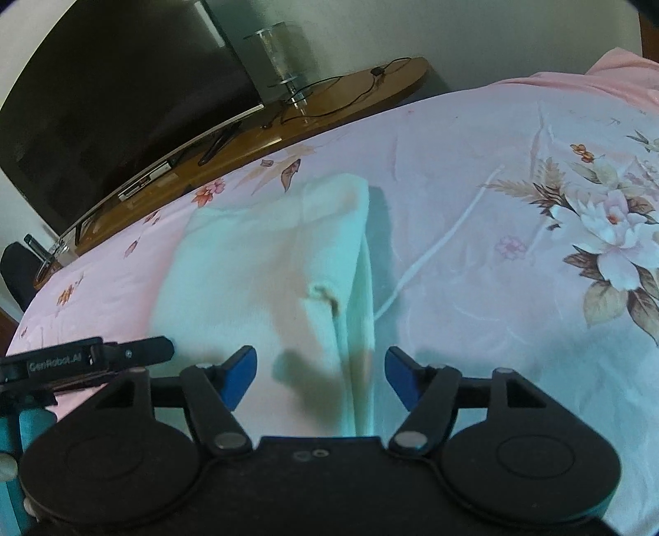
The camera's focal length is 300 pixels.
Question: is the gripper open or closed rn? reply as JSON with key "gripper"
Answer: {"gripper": "open"}

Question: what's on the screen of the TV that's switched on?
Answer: nothing, the screen is dark

Question: Would you say the wooden shelf at (337, 95) sits under 30 centimetres away from the camera?
Answer: no

Question: What's the distance from my viewpoint to the television at (103, 103)? Use centimeters.
Answer: 67.6

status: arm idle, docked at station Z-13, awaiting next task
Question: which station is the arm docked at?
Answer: Z-13

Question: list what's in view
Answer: TV, wooden shelf, cables, glass item, folded cloth, floral bedsheet, gripper

